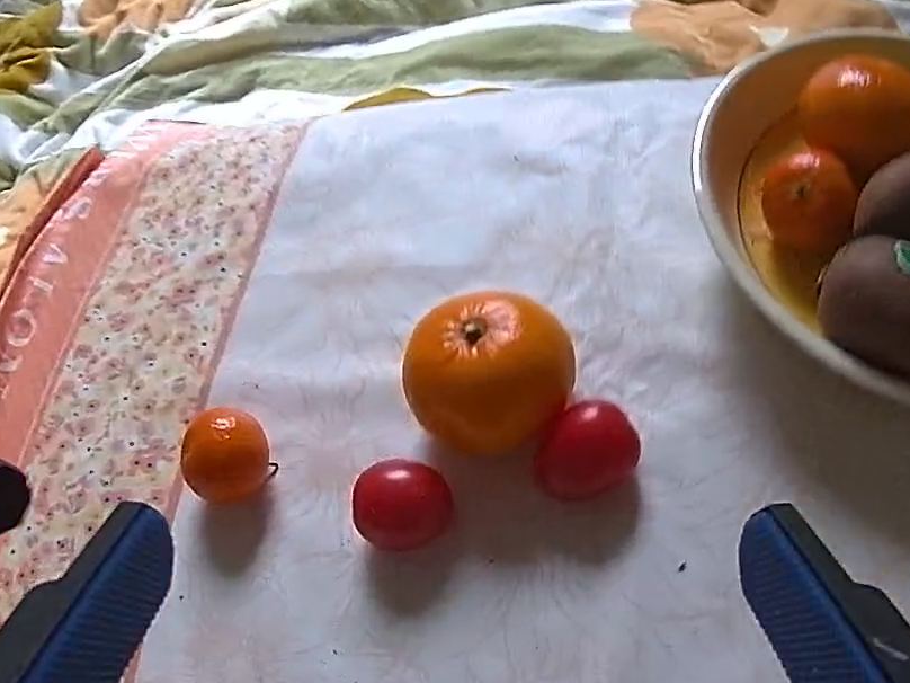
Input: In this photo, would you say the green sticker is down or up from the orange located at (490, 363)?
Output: up
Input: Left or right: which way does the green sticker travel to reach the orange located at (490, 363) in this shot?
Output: left
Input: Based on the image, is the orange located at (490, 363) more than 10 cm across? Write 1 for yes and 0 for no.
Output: 0
